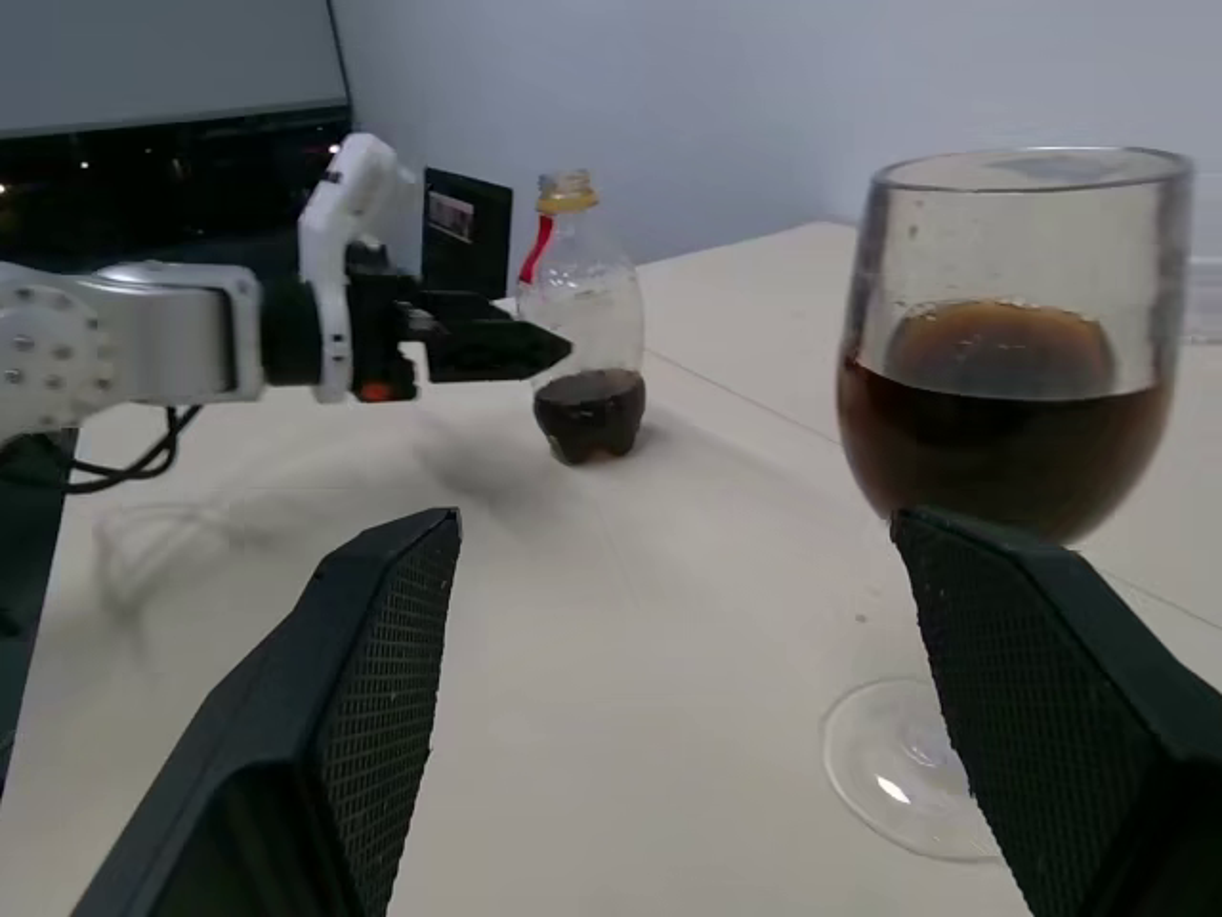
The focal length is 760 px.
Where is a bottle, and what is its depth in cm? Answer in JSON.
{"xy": [579, 291], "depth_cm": 39.8}
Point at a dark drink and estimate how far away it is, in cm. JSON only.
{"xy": [587, 411], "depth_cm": 41.4}
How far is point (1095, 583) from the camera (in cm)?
7.1
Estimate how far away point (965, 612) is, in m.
0.084
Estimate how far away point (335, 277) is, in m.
0.341
